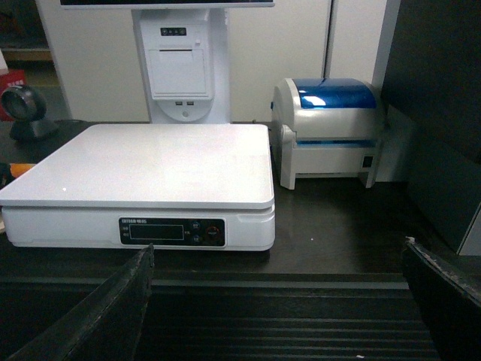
**Question:** Which way, and how far, should the hand shift sideways to be centered on the blue lid at (331, 128)? (in mm) Digits only. Positive means right.
**Answer:** 125

**Question:** How far away from the viewer does the blue lid at (331, 128) sit? (in mm) Digits only.
**Answer:** 497

